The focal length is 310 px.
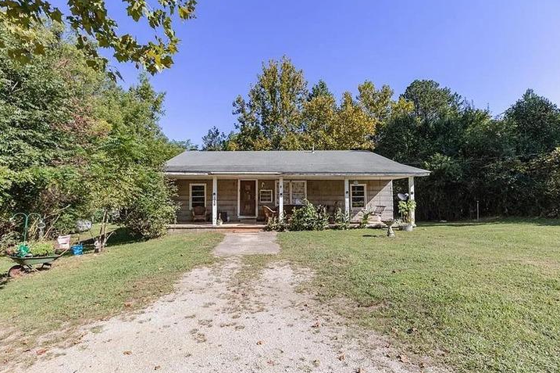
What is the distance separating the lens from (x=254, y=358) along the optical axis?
10.2ft

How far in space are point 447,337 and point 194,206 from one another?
13.2 meters

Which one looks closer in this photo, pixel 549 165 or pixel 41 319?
pixel 41 319

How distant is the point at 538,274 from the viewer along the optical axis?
5.47 metres

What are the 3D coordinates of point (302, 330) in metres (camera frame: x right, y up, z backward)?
(0.27, -1.72, -3.69)

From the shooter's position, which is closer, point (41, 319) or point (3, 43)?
point (3, 43)

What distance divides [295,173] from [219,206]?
4.35 m

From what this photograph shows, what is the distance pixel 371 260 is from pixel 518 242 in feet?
17.4

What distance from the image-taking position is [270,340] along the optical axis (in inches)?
136

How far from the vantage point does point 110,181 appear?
9747 mm

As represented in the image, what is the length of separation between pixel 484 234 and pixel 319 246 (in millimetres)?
6387

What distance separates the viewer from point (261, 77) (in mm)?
29035

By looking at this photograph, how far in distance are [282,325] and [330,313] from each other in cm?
73

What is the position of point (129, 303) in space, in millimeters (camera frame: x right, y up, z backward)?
(-2303, -1777, -4668)

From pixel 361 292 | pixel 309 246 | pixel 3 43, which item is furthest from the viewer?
pixel 309 246

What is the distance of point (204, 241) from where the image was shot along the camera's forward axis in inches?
403

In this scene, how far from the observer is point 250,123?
96.4ft

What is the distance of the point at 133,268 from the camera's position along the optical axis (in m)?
6.79

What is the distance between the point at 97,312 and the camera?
4343mm

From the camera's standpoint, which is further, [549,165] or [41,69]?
[549,165]

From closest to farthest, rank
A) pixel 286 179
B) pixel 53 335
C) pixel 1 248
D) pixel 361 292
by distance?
pixel 53 335 → pixel 361 292 → pixel 1 248 → pixel 286 179

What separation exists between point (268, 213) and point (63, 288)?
8690 millimetres

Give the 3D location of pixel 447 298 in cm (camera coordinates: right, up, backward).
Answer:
(238, -158, -441)
